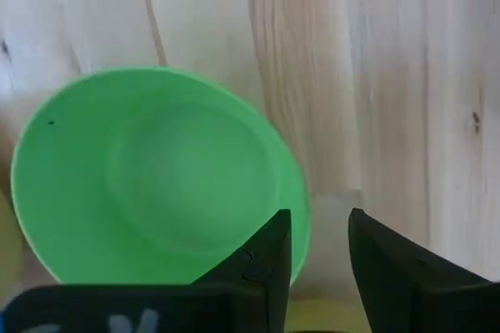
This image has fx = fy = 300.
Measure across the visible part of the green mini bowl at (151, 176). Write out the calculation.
True size ~ 12.3 cm
Edges: (11, 175), (303, 175)
Size in the image = 303 - 11 = 292 px
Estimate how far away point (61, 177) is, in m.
0.139
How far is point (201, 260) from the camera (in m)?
0.180
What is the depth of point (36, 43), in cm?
14.4
